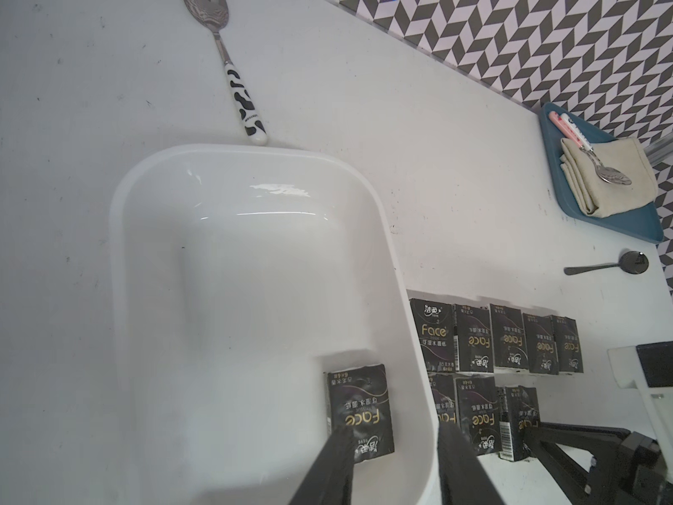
<question>Which way should the wrist camera pan, left or right, to push the end pack out of the image soonest?
[1] left
[2] right</question>
<answer>1</answer>
<question>Hand placement for shoving the end pack away from the gripper: left or right side of it, from the camera's view?
[1] right
[2] left</question>
<answer>2</answer>
